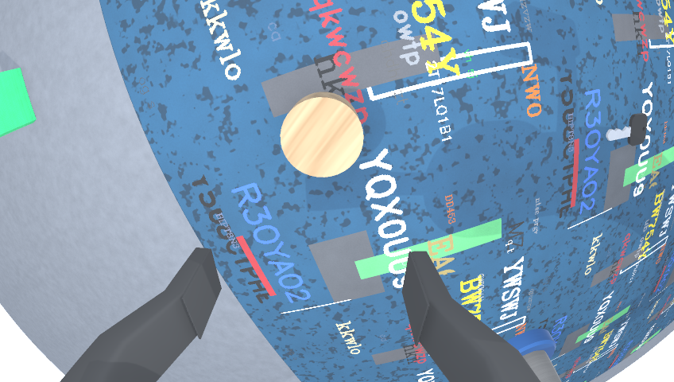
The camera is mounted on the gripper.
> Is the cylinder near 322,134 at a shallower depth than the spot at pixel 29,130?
Yes.
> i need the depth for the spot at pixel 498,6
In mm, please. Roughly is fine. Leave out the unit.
129
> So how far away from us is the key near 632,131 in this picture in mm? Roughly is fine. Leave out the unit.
153
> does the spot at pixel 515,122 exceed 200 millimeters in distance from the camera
No.
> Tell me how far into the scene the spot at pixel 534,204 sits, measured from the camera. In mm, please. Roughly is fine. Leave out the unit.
183
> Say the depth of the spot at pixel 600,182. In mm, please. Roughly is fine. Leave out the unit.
176
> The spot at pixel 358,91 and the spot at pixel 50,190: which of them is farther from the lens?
spot at pixel 50,190
